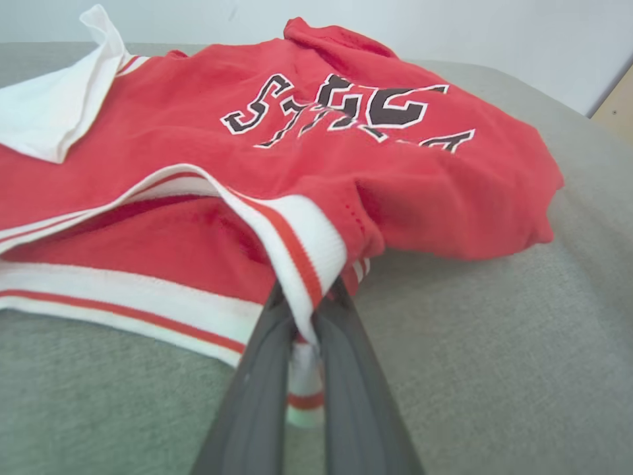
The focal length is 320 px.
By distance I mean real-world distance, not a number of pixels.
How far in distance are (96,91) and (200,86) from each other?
6.6 cm

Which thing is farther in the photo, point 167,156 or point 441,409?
point 167,156

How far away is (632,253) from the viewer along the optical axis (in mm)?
243

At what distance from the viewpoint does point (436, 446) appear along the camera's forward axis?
0.116 m

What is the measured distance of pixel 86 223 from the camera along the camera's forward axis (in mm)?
131

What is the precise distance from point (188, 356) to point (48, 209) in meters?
0.090

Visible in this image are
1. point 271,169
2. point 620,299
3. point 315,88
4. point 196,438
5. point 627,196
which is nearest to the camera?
point 196,438

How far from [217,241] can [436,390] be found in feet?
0.364

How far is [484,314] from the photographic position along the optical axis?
16.4 centimetres

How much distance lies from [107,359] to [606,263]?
300mm

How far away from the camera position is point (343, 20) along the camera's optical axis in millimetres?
560

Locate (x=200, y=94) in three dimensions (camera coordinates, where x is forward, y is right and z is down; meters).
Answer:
(0.217, -0.078, -0.097)

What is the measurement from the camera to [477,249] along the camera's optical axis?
0.156m

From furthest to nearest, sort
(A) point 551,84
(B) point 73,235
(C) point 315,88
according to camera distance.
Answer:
1. (A) point 551,84
2. (C) point 315,88
3. (B) point 73,235

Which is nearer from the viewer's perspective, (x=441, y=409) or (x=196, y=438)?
(x=196, y=438)

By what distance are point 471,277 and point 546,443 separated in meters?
0.081

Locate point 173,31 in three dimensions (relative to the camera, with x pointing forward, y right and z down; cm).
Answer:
(46.6, -21.0, -30.2)

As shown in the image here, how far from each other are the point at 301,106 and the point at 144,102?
100 millimetres

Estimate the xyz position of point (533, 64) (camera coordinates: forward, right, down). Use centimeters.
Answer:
(83.5, 54.9, -43.8)

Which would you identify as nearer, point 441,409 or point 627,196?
point 441,409

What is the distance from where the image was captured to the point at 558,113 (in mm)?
466

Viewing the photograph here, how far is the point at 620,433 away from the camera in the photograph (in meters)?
0.140

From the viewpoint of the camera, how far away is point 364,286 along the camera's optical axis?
0.506 ft
